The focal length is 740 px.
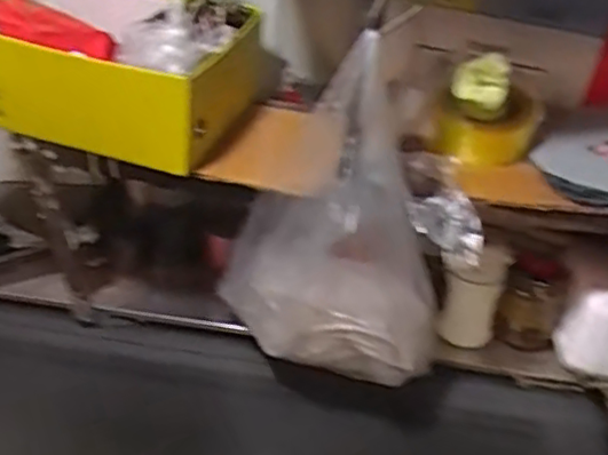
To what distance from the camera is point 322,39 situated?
3.556 ft

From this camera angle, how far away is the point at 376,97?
76.3cm

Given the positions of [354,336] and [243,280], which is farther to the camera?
[243,280]

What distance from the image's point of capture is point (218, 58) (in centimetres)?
86.6

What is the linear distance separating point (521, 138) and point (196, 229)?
0.473 m

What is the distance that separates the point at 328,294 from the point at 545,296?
360 mm

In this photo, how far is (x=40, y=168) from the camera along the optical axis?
91.2cm

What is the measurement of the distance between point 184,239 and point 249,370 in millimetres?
254

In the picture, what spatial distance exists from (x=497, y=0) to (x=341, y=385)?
53.9 cm

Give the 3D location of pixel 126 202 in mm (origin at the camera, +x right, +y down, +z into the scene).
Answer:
(-258, -36, 1073)

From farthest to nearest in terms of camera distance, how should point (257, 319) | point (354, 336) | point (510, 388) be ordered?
point (510, 388)
point (257, 319)
point (354, 336)

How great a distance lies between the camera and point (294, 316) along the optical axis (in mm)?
845

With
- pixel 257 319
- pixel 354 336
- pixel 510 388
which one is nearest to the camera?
pixel 354 336

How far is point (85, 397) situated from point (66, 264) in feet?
0.856

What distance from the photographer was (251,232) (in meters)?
0.884

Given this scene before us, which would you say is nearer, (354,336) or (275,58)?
(354,336)

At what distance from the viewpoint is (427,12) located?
1.003 m

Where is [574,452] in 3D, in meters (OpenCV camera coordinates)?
(0.323, 0.269, 0.883)

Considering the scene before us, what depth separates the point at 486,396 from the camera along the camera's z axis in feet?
3.175

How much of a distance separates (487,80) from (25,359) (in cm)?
67.3

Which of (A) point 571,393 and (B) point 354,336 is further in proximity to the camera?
(A) point 571,393

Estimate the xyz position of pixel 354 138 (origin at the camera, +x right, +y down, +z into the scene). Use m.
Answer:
(0.052, -0.092, 0.766)

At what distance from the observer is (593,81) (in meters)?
1.000
